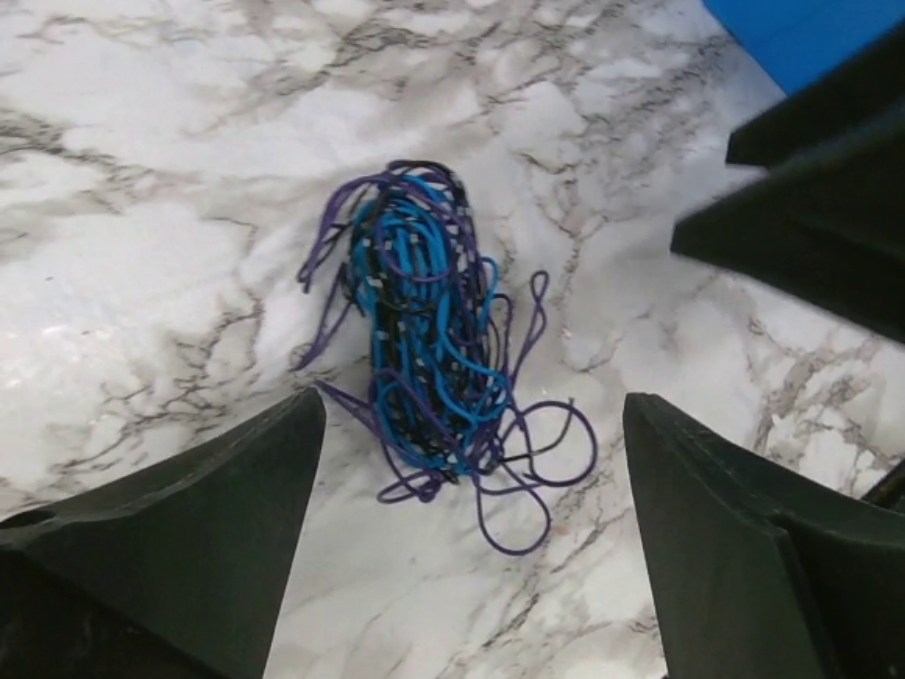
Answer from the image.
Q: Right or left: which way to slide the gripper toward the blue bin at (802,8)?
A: Right
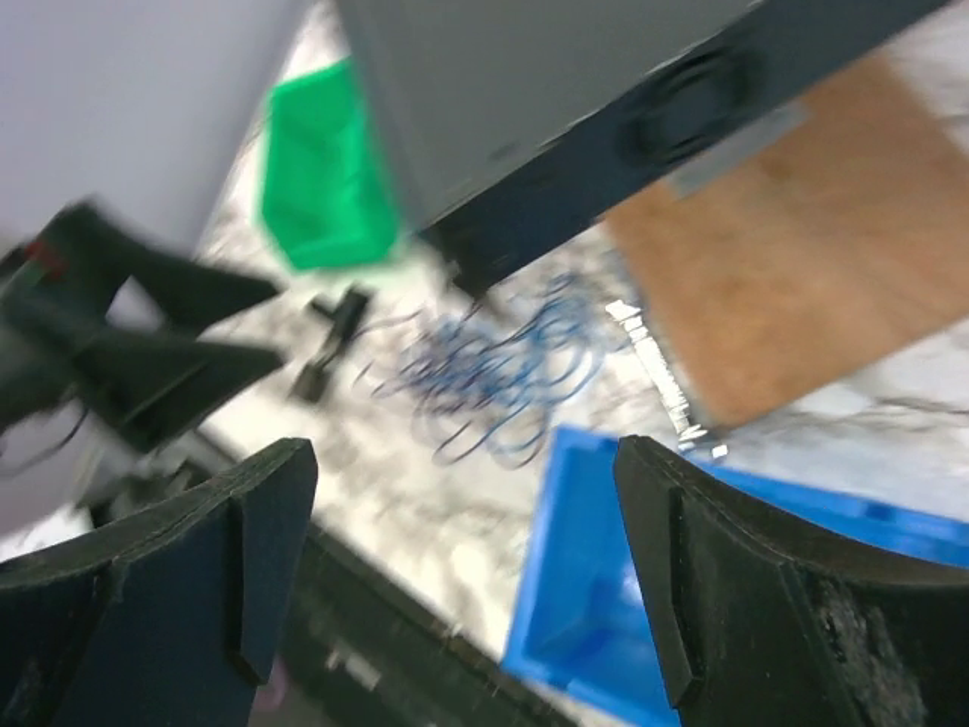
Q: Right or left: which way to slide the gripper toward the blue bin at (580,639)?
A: Right
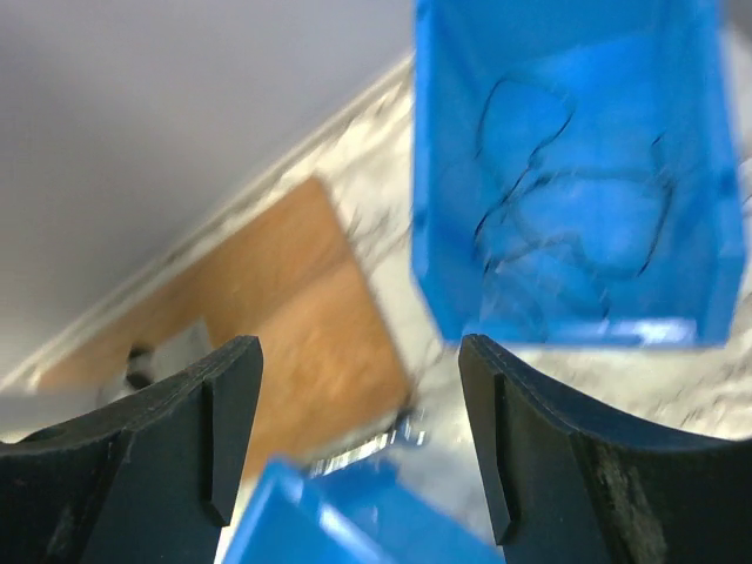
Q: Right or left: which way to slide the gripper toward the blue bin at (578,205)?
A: Right
